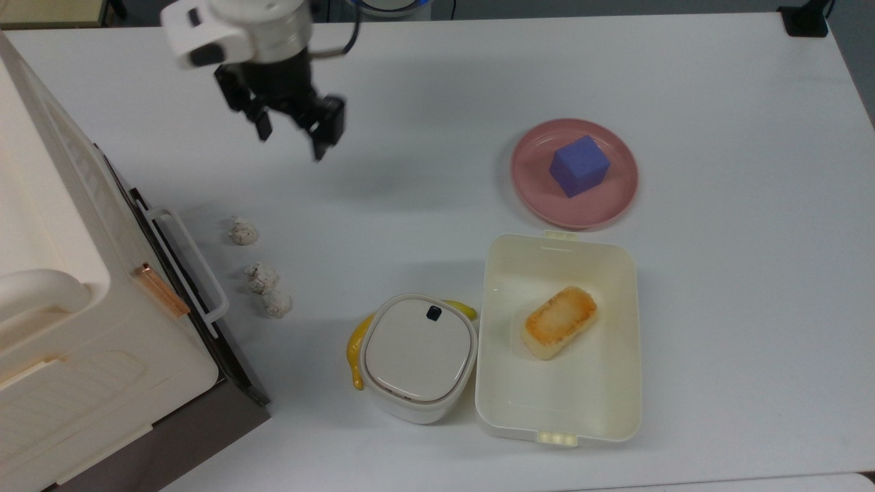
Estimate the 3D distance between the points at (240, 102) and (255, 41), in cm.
16.7
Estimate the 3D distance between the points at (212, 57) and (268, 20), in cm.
6.5
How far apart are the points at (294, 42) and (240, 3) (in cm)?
6.1
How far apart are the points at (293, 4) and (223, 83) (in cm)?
17.1
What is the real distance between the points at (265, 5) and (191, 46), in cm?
7.5
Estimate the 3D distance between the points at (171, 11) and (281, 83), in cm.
10.8
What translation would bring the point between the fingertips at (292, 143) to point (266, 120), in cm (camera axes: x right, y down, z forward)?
-2.8, -2.5, -1.2
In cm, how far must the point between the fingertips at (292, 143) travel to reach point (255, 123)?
5.0
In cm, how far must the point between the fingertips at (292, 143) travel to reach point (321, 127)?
6.5
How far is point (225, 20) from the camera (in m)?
0.512
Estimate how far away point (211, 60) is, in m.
0.534
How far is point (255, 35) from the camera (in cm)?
51.9
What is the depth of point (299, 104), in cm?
63.2
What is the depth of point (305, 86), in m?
0.609
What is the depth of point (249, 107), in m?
0.661
